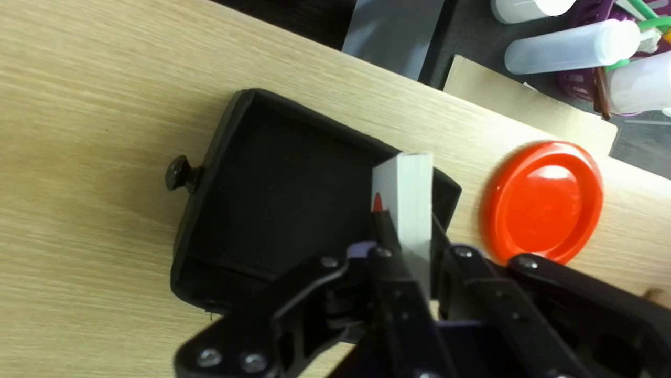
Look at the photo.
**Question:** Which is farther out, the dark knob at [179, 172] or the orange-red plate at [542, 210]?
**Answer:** The more distant is the orange-red plate.

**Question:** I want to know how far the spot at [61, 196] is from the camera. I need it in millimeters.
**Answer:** Roughly 263 mm from the viewpoint.

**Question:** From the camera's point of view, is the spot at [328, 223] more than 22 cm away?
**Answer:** yes

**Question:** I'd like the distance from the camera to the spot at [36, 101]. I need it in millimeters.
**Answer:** Close to 247 mm.

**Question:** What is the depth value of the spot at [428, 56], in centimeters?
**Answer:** 59 cm, roughly.

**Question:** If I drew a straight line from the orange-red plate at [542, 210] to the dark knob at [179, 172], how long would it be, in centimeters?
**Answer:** Around 35 cm, point to point.

